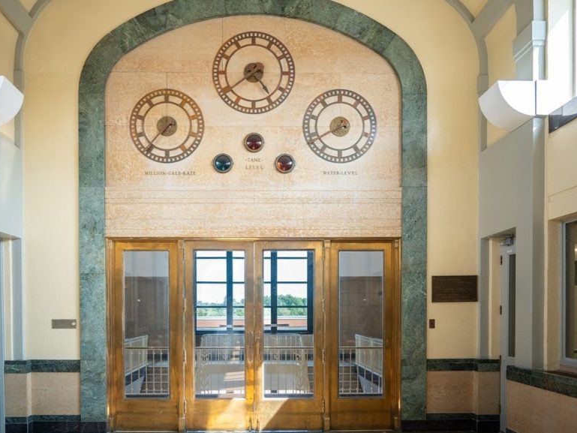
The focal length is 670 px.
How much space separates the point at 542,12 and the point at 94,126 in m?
4.85

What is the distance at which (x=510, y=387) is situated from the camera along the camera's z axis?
6366 mm

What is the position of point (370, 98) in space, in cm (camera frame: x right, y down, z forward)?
(97, -139, 794)

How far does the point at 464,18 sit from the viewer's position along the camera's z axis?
7823 mm

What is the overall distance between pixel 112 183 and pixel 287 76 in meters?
2.41

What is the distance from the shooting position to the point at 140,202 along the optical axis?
25.2 ft

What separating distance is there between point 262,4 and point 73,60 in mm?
2302

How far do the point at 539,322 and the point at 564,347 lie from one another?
0.29 meters

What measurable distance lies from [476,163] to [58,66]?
197 inches

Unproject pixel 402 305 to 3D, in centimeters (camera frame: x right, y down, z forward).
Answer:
(132, 103, 779)

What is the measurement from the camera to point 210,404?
7733mm

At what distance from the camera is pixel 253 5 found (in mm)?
7802

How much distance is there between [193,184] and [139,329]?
181cm

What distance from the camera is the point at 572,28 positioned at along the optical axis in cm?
613

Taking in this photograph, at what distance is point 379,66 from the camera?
796 centimetres

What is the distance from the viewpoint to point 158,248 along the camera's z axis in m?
7.76

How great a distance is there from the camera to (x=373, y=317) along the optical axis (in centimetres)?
789

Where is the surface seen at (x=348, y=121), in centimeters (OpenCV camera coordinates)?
(70, -111, 789)
